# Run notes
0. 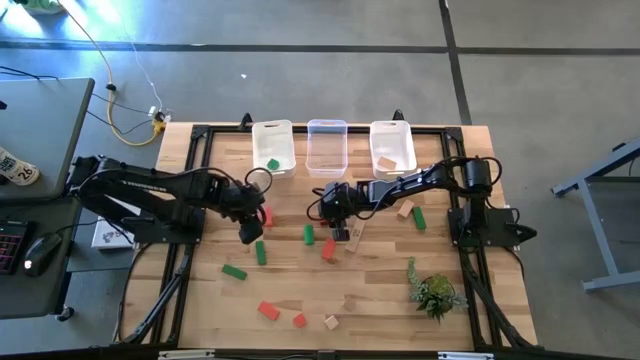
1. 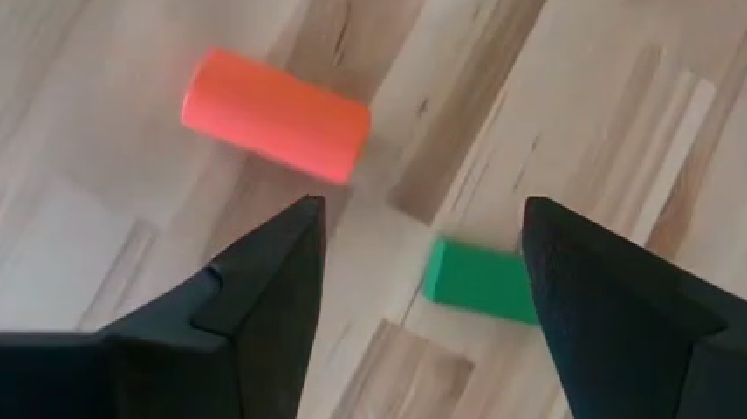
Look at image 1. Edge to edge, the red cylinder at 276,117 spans 0.03 m.
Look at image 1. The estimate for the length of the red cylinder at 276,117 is 0.06 m.
